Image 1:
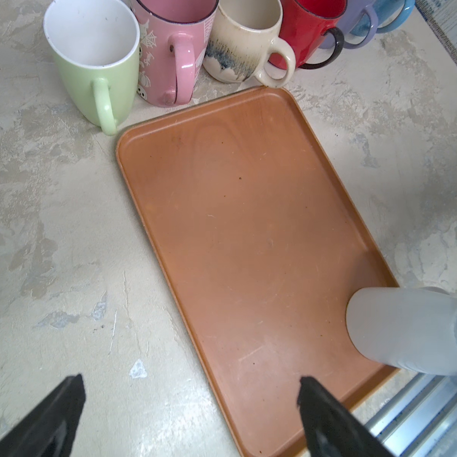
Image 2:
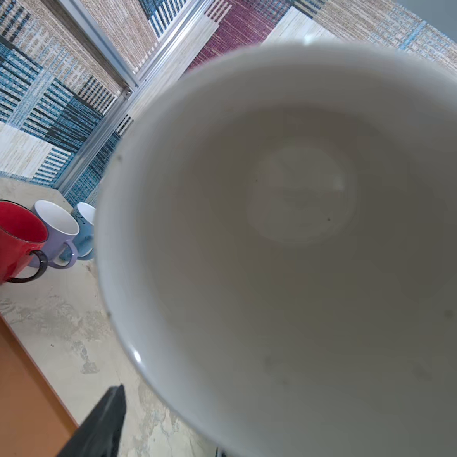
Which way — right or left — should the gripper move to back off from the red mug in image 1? left
